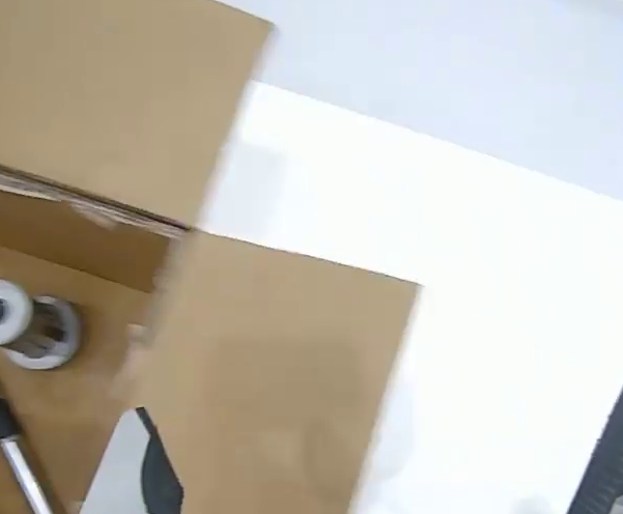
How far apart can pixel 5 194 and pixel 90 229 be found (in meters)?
0.044

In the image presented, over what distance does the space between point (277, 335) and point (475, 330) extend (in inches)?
8.40

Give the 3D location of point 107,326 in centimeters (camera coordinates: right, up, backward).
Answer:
(-15.9, -5.9, -41.8)

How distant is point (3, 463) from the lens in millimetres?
387

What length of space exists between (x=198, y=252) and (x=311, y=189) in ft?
0.665

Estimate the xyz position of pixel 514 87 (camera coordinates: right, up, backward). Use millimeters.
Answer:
(452, 380, -1158)

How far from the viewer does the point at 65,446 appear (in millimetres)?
388

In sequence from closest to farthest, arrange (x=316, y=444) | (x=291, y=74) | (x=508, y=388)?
1. (x=316, y=444)
2. (x=508, y=388)
3. (x=291, y=74)

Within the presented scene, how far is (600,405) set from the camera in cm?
36.4

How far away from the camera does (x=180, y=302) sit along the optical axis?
0.855 feet

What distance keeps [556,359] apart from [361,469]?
0.801 ft

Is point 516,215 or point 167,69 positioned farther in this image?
point 516,215

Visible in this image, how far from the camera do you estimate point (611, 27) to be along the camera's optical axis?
1.201 meters

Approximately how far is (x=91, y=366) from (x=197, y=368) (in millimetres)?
200

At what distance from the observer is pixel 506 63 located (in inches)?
46.56

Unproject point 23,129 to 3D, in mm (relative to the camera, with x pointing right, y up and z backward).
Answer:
(-146, 62, -295)

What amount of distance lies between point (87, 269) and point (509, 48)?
3.638 ft

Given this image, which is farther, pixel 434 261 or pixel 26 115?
pixel 434 261

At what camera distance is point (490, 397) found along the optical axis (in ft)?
1.235

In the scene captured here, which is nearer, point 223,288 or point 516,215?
point 223,288

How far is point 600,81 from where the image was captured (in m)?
1.148

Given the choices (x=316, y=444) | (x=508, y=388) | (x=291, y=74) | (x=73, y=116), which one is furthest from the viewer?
(x=291, y=74)

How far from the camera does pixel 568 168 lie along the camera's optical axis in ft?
3.526
